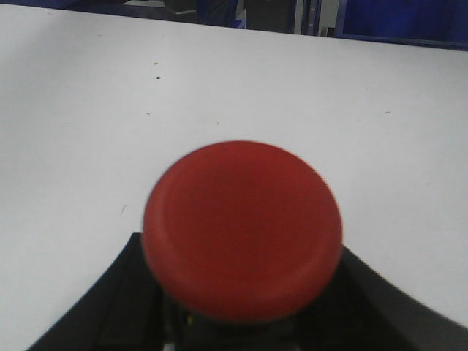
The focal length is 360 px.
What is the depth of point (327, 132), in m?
0.17
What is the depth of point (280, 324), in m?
0.07
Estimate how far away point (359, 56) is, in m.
0.21
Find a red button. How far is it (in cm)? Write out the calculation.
Location: (243, 223)
Edges: (143, 231), (341, 231)
Size in the image = 341 − 143 = 198 px
Real size ≈ 4.2 cm
Distance from the camera = focal length × real size / size in the image = 360 × 4.2 / 198 = 7.6 cm
